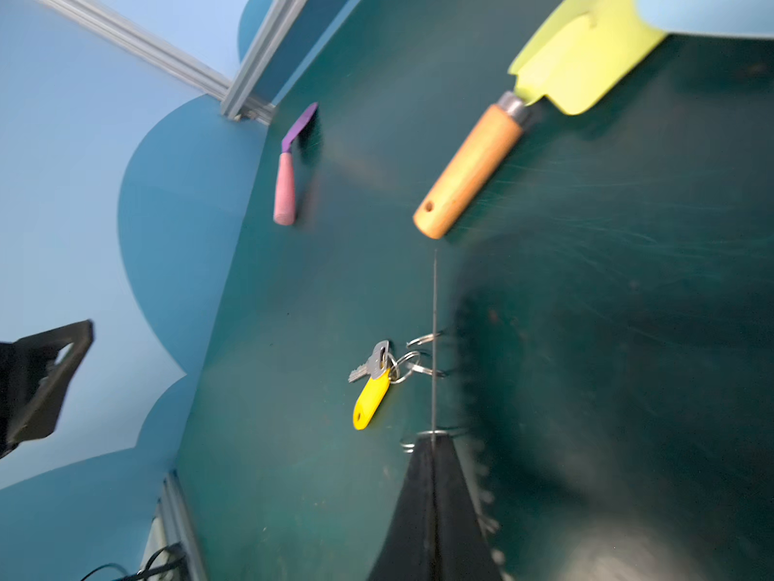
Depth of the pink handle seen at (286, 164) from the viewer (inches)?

Close to 18.2 in.

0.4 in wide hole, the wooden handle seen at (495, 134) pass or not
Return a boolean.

false

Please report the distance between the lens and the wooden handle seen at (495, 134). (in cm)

Roughly 17.7 cm from the viewpoint.

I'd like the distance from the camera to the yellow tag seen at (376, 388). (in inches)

8.6 in or so.

